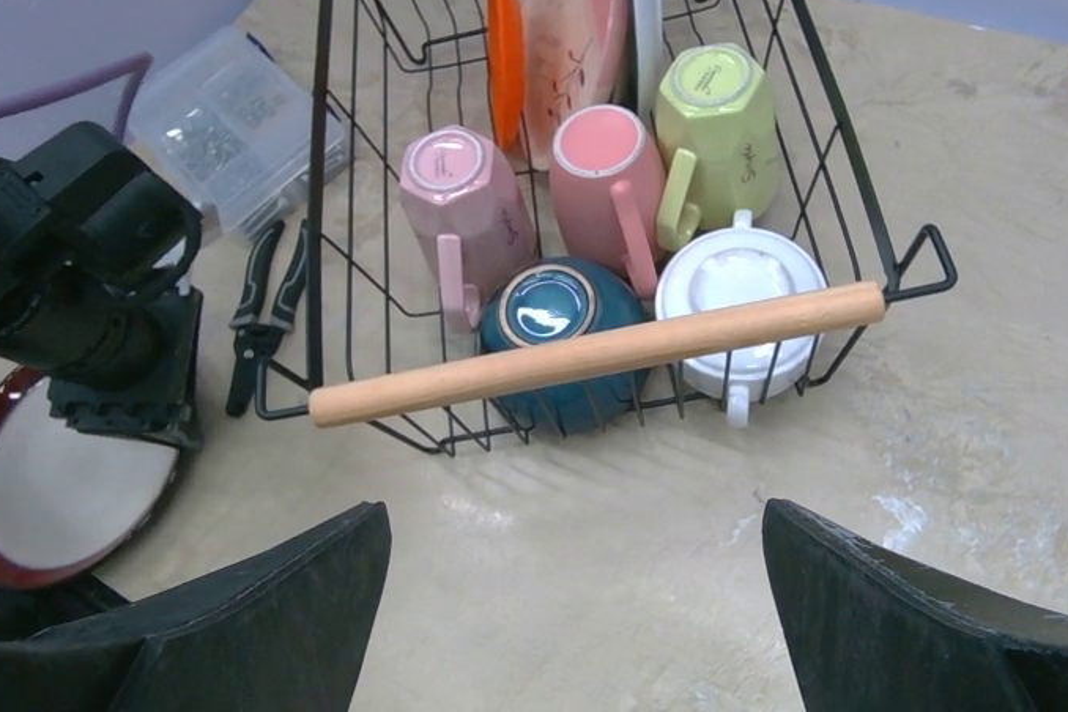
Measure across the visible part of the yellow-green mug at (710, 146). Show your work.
Real size ≈ 7.8 cm
Edges: (660, 147), (777, 145)
Size in the image = √((777 − 660)² + (147 − 145)²) = 117 px
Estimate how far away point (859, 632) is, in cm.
9.5
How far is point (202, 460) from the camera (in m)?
0.520
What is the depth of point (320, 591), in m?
0.105
